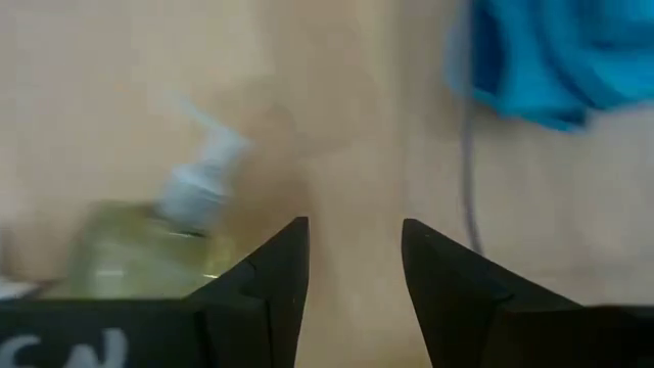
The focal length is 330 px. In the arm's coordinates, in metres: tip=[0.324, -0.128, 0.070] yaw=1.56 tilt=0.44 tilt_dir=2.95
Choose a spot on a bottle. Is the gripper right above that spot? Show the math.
Bottle: pixel (153, 240)
Going straight down, the gripper lands at: (335, 228)
Gap right in the image ≈ -0.096 m
Gap up in the image ≈ -0.006 m
Image right, in the arm's axes = (cos(yaw), sin(yaw)) = (cos(1.56), sin(1.56)) = (0.011, 1.000)
Image up, in the arm's axes = (-sin(yaw), cos(yaw)) = (-1.000, 0.011)
Move = gap right · image right + gap up · image up = -0.096 · (0.011, 1.000) + (-0.006) · (-1.000, 0.011) = (0.005, -0.096) m
New position = tip + move = (0.324, -0.128) + (0.005, -0.096) = (0.329, -0.224) m
Distance to move = √(0.005² + (-0.096)²) = 0.096 m
Lined up (within 0.02 m)? 0.096 ≥ 0.02, so no
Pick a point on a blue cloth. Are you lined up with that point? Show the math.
Blue cloth: pixel (558, 56)
Going straight down, the gripper lands at: (335, 228)
Gap right in the image ≈ 0.088 m
Gap up in the image ≈ 0.075 m
Image right, in the arm's axes = (cos(yaw), sin(yaw)) = (cos(1.56), sin(1.56)) = (0.011, 1.000)
Image up, in the arm's axes = (-sin(yaw), cos(yaw)) = (-1.000, 0.011)
Move = gap right · image right + gap up · image up = 0.088 · (0.011, 1.000) + 0.075 · (-1.000, 0.011) = (-0.074, 0.089) m
New position = tip + move = (0.324, -0.128) + (-0.074, 0.089) = (0.250, -0.039) m
Distance to move = √((-0.074)² + 0.089²) = 0.116 m
Lined up (within 0.02 m)? 0.116 ≥ 0.02, so no
